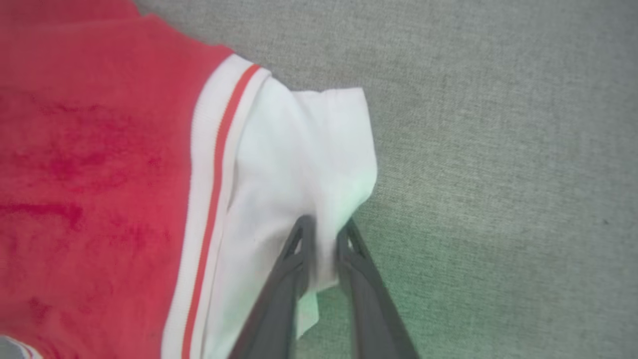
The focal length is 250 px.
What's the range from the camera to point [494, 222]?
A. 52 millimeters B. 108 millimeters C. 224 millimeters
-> B.
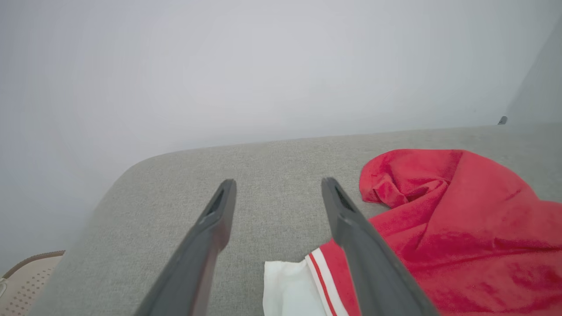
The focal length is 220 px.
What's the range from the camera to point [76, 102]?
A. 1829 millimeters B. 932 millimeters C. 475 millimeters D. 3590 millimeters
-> C.
